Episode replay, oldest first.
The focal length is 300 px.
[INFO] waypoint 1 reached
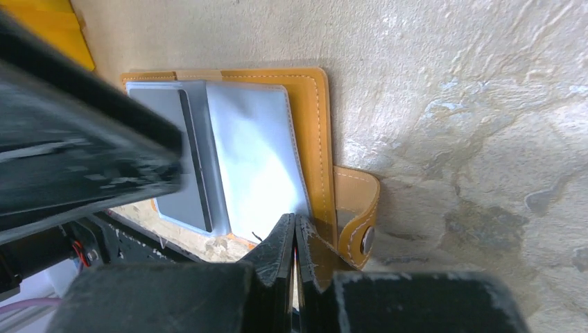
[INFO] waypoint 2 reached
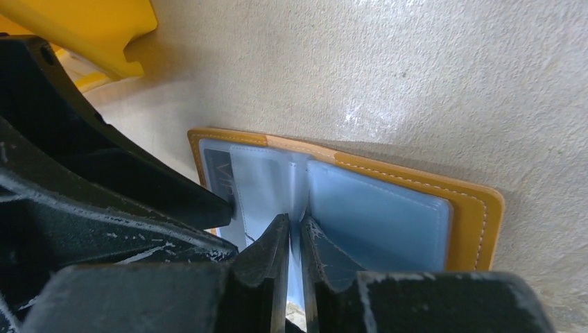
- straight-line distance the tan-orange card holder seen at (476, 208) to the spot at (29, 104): 17 cm
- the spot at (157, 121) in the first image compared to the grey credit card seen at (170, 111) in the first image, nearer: The spot at (157, 121) in the first image
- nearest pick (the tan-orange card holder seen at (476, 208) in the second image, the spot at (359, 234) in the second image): The tan-orange card holder seen at (476, 208) in the second image
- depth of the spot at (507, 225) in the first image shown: 10 cm
